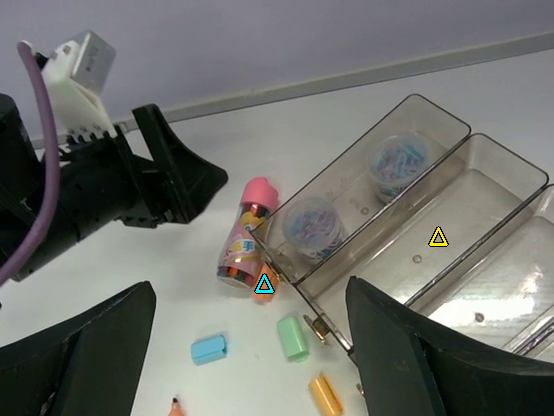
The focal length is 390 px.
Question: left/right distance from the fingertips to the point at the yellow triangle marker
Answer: Maybe 184 millimetres right.

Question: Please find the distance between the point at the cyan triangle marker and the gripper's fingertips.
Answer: The fingertips are 280 millimetres from the point at the cyan triangle marker.

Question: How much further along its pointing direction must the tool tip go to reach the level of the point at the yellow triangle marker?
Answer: 172 millimetres more.

